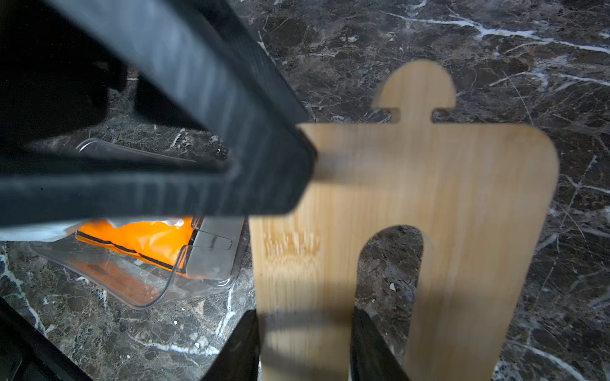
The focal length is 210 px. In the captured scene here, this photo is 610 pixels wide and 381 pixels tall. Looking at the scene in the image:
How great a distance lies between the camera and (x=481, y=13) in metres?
0.294

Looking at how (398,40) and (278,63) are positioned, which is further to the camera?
(278,63)

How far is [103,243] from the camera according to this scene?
22.4 cm

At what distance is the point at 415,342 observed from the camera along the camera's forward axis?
0.305 ft

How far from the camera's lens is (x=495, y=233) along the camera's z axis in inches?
3.16

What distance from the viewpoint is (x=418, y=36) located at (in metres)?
0.306

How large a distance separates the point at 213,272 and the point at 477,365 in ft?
0.728

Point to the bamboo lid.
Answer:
[462,197]

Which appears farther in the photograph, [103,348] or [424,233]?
[103,348]

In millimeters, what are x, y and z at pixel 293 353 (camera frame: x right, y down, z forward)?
(-3, 60, 88)

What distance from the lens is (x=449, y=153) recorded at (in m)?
0.072

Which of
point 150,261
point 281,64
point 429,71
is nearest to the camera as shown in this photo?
point 429,71

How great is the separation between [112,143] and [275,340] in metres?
0.469

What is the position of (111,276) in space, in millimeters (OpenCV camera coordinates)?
(-270, 106, 303)

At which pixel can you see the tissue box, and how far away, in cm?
[148,289], 28.5 cm

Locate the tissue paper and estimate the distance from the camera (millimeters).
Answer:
(142, 237), 206 millimeters

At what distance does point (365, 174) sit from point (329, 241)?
0.084ft

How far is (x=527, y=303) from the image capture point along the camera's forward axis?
0.643 ft

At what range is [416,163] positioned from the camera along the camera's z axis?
0.072m

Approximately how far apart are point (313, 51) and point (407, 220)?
347mm
